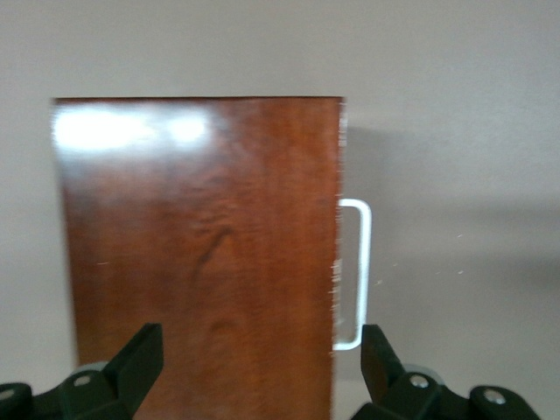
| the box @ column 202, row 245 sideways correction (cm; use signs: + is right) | -6.2 |
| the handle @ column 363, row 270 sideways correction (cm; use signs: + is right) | +13.3 |
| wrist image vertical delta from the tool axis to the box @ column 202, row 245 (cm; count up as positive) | +2.1 |
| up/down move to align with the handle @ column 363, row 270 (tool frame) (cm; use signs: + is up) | -5.6 |
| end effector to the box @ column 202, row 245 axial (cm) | 14.4 |
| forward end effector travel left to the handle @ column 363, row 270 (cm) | 35.0 |
